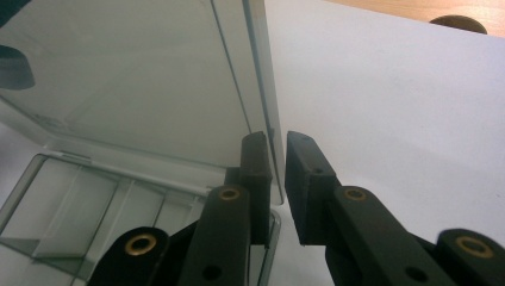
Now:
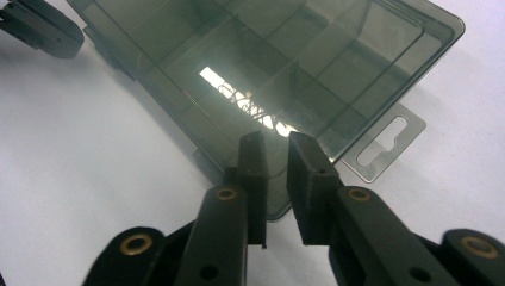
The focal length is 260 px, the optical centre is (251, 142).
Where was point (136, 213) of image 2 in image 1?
out of view
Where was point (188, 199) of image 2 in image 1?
out of view
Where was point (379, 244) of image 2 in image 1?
on the gripper
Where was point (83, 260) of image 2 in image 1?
out of view
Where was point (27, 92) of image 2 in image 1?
out of view
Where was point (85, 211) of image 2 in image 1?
out of view
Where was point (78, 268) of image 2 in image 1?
out of view
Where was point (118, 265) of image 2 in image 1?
on the gripper
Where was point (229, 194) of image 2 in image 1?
on the gripper
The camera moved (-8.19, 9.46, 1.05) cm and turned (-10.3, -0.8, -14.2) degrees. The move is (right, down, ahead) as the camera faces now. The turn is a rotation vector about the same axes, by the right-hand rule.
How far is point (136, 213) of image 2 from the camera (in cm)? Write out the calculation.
Match in image 1: out of view, so can't triangulate
Estimated depth ≈ 16.7 cm
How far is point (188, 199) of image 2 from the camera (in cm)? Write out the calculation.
Match in image 1: out of view, so can't triangulate
Estimated depth ≈ 16.5 cm
